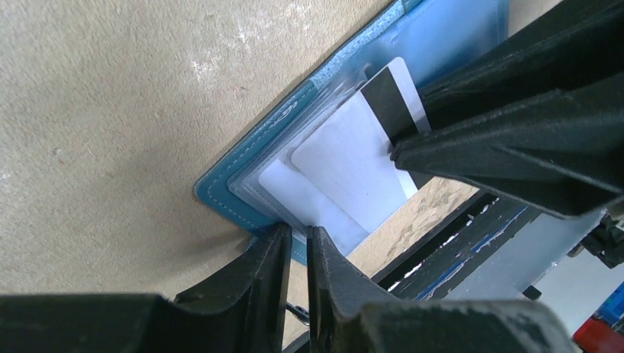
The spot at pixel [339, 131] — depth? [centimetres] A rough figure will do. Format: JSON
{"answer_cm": 13}
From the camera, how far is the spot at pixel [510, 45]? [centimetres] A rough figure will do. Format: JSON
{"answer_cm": 13}
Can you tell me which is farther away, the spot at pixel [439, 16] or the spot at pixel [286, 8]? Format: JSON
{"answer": "spot at pixel [439, 16]"}
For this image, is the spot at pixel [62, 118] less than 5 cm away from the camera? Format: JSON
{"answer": false}
